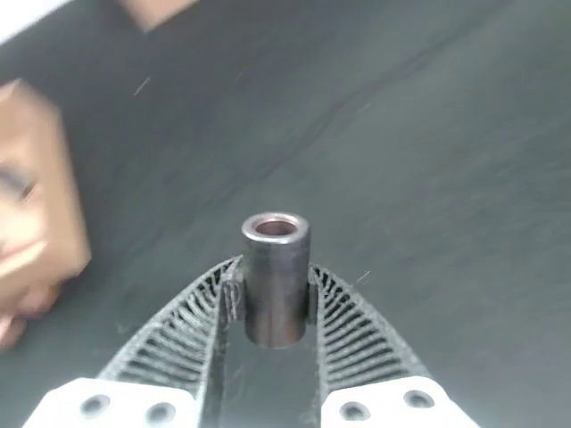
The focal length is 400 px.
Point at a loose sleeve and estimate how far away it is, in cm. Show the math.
Pixel: (275, 285)
Opposite edges: (273, 348), (276, 212)
Size in pixels = √((276 - 273)² + (348 - 212)²) = 136 px
True size ≈ 4.3 cm
Depth = focal length · true size / size in pixels = 400 · 4.3 / 136 = 12.6 cm
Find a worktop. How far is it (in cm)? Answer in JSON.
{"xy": [428, 134], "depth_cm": 28.8}
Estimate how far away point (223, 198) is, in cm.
31.7
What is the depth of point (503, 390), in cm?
21.3
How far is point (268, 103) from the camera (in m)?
0.34
